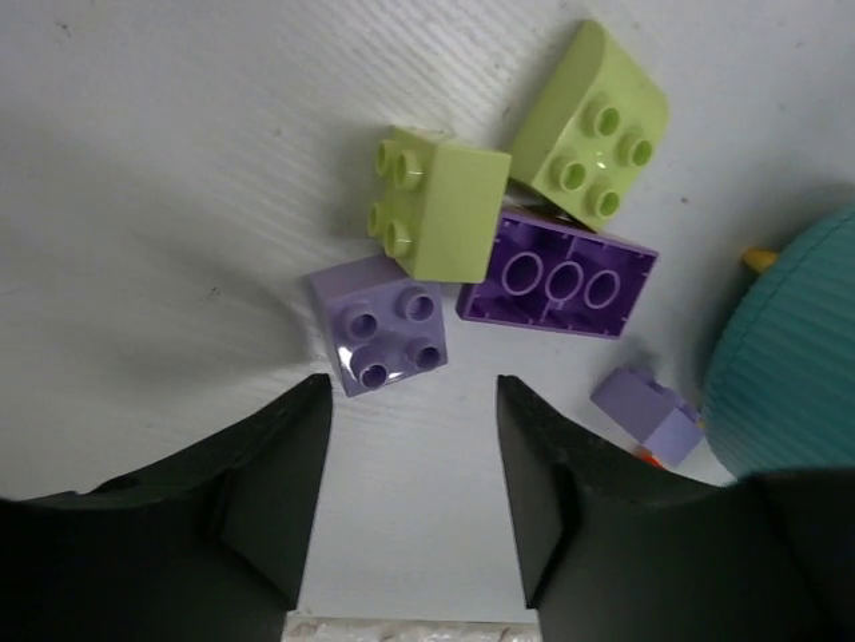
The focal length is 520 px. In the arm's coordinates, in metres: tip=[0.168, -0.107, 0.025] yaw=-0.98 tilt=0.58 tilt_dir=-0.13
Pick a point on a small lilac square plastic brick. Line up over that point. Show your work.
Small lilac square plastic brick: at (381, 325)
Where the gripper would land: (410, 385)
Offset right in the picture ≈ -0.009 m
Offset up in the picture ≈ 0.021 m
Picture right, in the arm's axes = (cos(yaw), sin(yaw)) = (cos(-0.98), sin(-0.98)) = (0.557, -0.830)
Picture up, in the arm's axes = (-sin(yaw), cos(yaw)) = (0.830, 0.557)
Move = offset right × picture right + offset up × picture up = -0.009 × (0.557, -0.830) + 0.021 × (0.830, 0.557) = (0.012, 0.019) m
Target = tip + move = (0.168, -0.107) + (0.012, 0.019) = (0.180, -0.088) m
Length of the move = √(0.012² + 0.019²) = 0.022 m
Lined up to begin with (within 0.02 m)? 0.022 ≥ 0.02, so no
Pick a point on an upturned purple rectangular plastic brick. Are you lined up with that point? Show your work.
Upturned purple rectangular plastic brick: at (559, 284)
Where the gripper would land: (410, 385)
Offset right in the picture ≈ 0.049 m
Offset up in the picture ≈ 0.023 m
Picture right, in the arm's axes = (cos(yaw), sin(yaw)) = (cos(-0.98), sin(-0.98)) = (0.557, -0.830)
Picture up, in the arm's axes = (-sin(yaw), cos(yaw)) = (0.830, 0.557)
Move = offset right × picture right + offset up × picture up = 0.049 × (0.557, -0.830) + 0.023 × (0.830, 0.557) = (0.046, -0.028) m
Target = tip + move = (0.168, -0.107) + (0.046, -0.028) = (0.214, -0.135) m
Length of the move = √(0.046² + (-0.028)²) = 0.054 m
Lined up (within 0.02 m)? 0.054 ≥ 0.02, so no
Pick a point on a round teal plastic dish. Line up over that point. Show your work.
Round teal plastic dish: at (788, 361)
Where the gripper would land: (410, 385)
Offset right in the picture ≈ 0.140 m
Offset up in the picture ≈ -0.014 m (as if seen from straight overhead; perspective puts the point's pixel above the landing spot)
Picture right, in the arm's axes = (cos(yaw), sin(yaw)) = (cos(-0.98), sin(-0.98)) = (0.557, -0.830)
Picture up, in the arm's axes = (-sin(yaw), cos(yaw)) = (0.830, 0.557)
Move = offset right × picture right + offset up × picture up = 0.140 × (0.557, -0.830) + (-0.014) × (0.830, 0.557) = (0.066, -0.124) m
Target = tip + move = (0.168, -0.107) + (0.066, -0.124) = (0.234, -0.231) m
Length of the move = √(0.066² + (-0.124)²) = 0.140 m
Lined up to begin with (within 0.02 m)? 0.140 ≥ 0.02, so no
